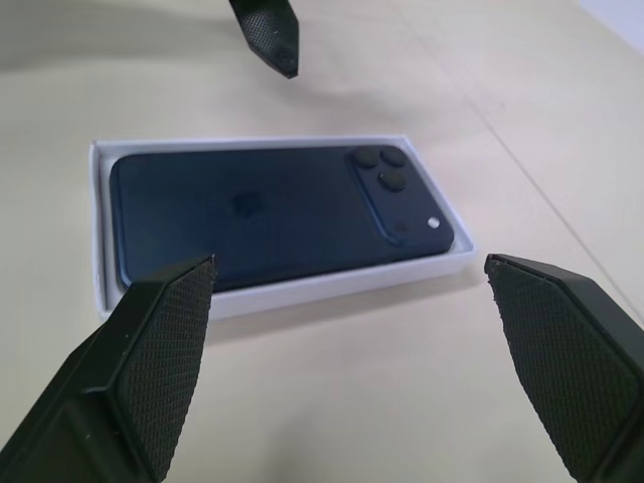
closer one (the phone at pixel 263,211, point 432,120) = the phone at pixel 263,211
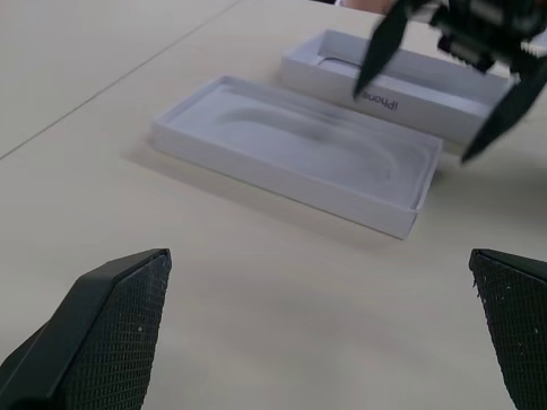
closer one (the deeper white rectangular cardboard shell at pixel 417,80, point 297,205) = point 297,205
